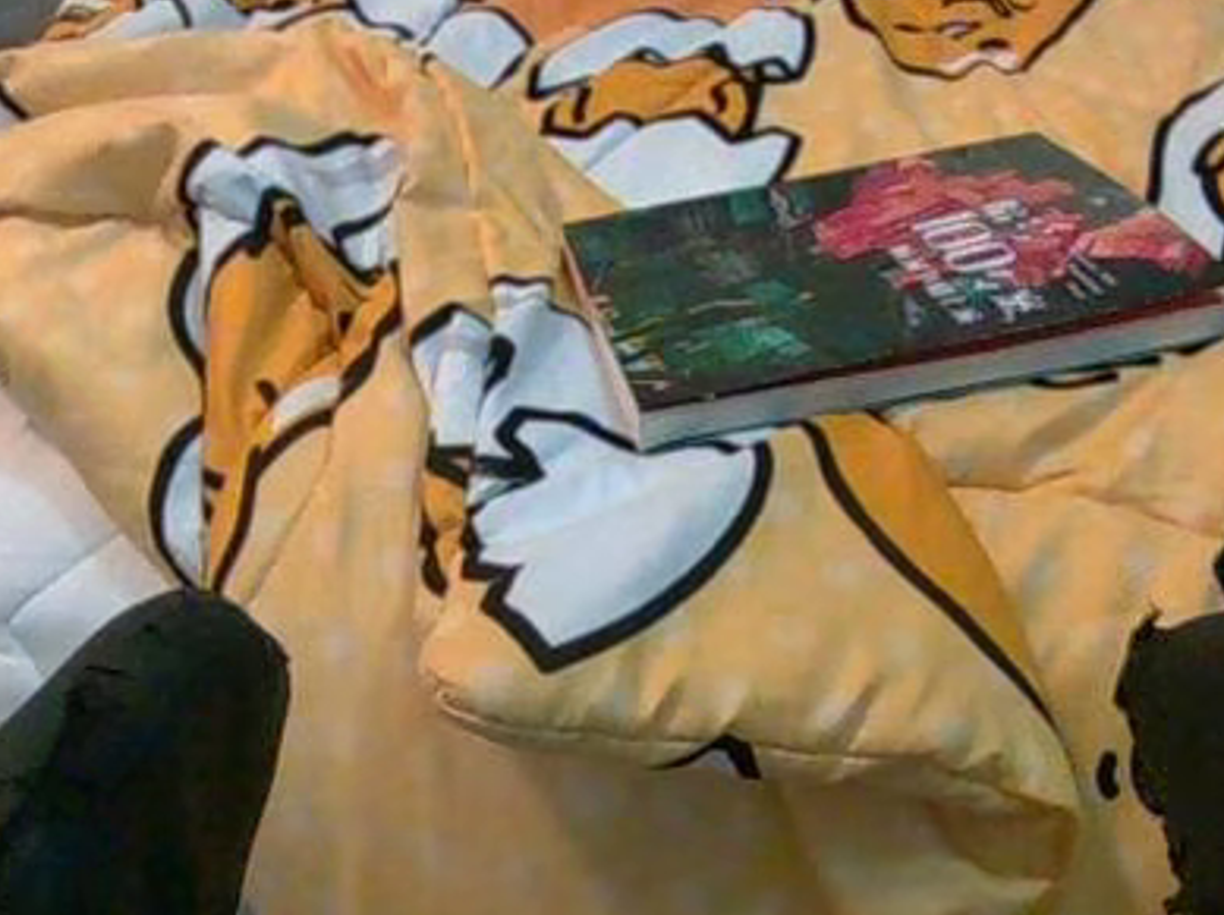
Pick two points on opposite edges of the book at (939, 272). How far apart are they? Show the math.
Actual size ≈ 19.0 cm
Endpoints: (613, 334), (1179, 227)
Size in pixels = √((1179 − 613)² + (334 − 227)²) = 576 px
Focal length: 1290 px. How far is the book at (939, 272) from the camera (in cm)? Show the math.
Depth = focal length × actual size ÷ size in pixels = 1290 × 19.0 ÷ 576 = 42.6 cm
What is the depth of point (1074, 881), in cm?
35.2
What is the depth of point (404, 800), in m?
0.364
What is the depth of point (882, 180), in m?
0.481
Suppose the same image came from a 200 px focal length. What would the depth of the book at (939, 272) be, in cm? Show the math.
Depth = focal length × actual size ÷ size in pixels = 200 × 19.0 ÷ 576 = 6.6 cm
